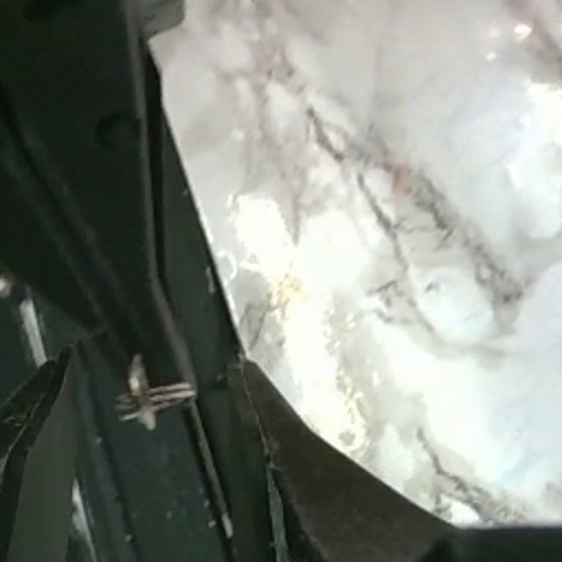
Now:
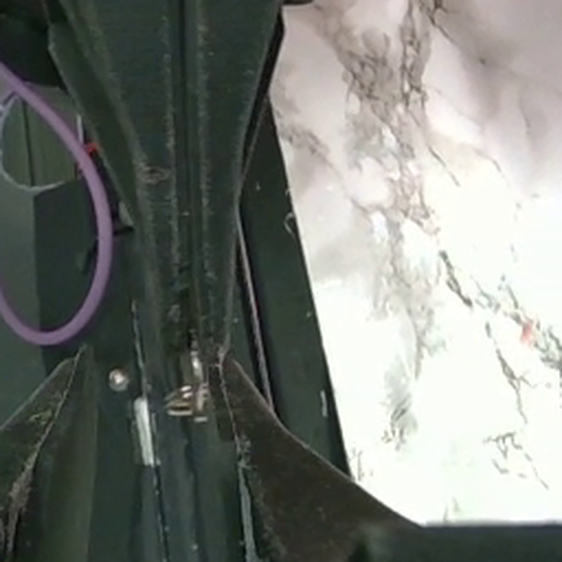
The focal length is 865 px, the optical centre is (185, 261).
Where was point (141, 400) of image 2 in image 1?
[27, 303]
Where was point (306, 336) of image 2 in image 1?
[183, 215]
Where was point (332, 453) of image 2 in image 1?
[221, 329]
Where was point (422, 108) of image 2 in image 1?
out of view
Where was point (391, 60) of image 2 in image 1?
out of view
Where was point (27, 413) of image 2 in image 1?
on the gripper
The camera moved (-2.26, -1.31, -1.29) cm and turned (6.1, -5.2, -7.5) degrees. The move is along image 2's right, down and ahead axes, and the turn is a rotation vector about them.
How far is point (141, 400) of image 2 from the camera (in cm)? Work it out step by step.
Match in image 1: (27, 303)
Lens distortion: small
Without the rotation = (27, 303) rotated by (-6.1, 5.2, 7.5) degrees = (96, 379)
Parallax in x = 96 - 141 = -45 px
Pixels from centre = 96 - 185 = -89 px
Depth = (focal length * move right - pixels from centre * move ahead) / parallax = (865 * (-2.26) - (-89) * (-1.29)) / (-45) = (-1954.9 - 114.81) / (-45) = -2069.71 / (-45) = 46.0 cm
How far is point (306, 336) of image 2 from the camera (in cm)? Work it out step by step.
Match in image 1: (183, 215)
Lens distortion: small
Without the rotation = (183, 215) rotated by (-6.1, 5.2, 7.5) degrees = (262, 312)
Parallax in x = 262 - 306 = -44 px
Pixels from centre = 262 - 185 = 77 px
Depth = (focal length * move right - pixels from centre * move ahead) / parallax = (865 * (-2.26) - 77 * (-1.29)) / (-44) = (-1954.9 - (-99.33)) / (-44) = -1855.57 / (-44) = 42.2 cm
